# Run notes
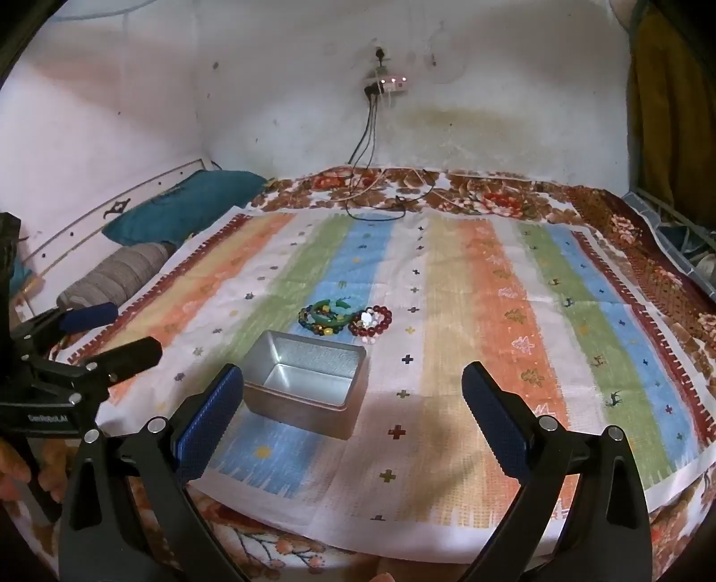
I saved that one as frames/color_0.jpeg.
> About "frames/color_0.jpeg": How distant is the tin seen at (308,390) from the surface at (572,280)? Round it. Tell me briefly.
About 60 cm apart.
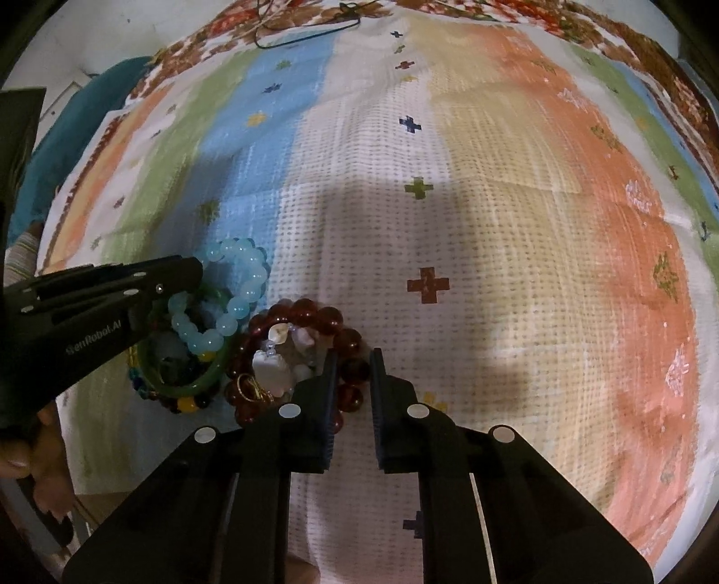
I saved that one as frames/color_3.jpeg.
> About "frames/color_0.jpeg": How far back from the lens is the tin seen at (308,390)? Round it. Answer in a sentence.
It's about 34 cm away.
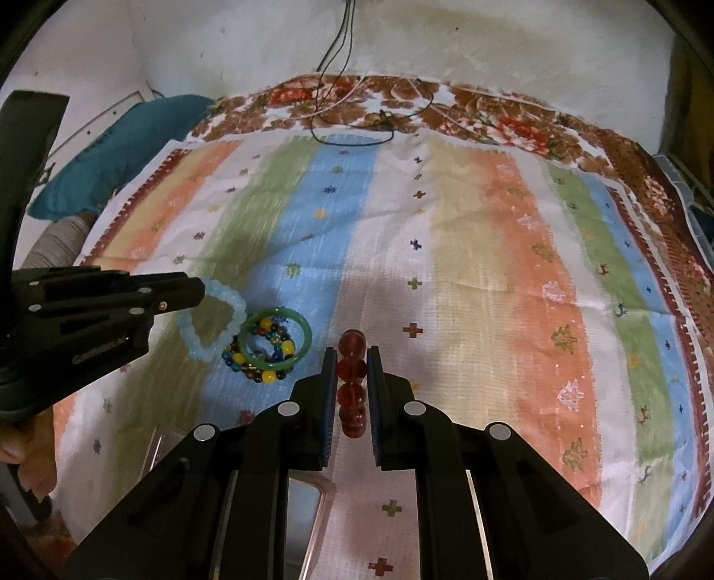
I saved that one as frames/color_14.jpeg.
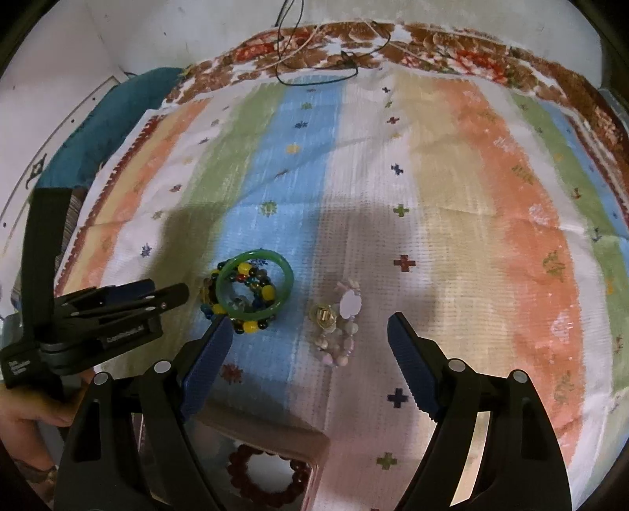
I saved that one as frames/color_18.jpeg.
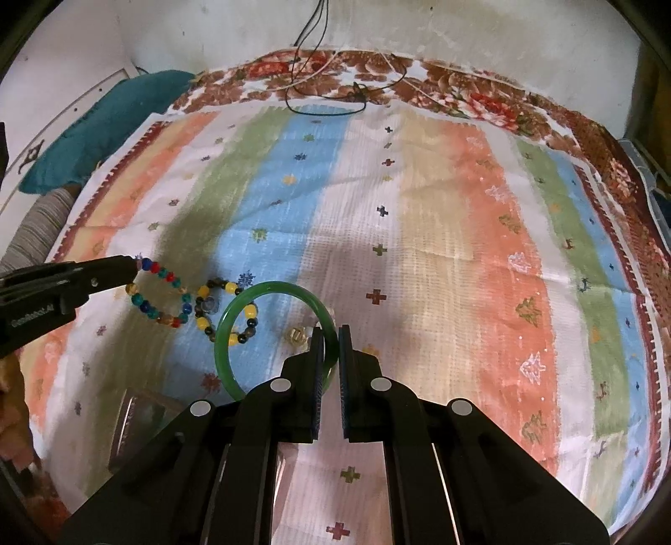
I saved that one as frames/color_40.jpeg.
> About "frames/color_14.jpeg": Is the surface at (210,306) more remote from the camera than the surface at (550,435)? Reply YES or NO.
YES
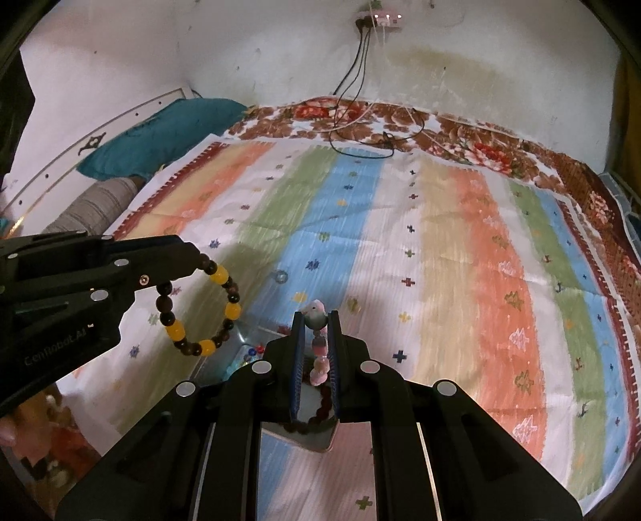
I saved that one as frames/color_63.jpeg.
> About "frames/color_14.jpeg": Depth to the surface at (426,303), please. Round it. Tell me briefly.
28 cm from the camera.
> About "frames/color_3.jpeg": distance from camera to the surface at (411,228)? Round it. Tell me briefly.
14 cm.
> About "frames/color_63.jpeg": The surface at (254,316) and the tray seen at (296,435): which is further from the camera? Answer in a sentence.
The surface at (254,316), it's more distant.
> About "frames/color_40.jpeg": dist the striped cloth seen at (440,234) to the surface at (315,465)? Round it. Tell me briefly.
Roughly 28 cm in a straight line.
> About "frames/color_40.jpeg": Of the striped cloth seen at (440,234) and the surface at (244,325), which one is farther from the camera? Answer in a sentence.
The striped cloth seen at (440,234) is more distant.
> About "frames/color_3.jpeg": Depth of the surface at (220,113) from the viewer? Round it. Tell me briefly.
About 23 cm from the camera.
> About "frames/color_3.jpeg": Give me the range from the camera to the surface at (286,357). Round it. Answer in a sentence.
The depth is 12 cm.
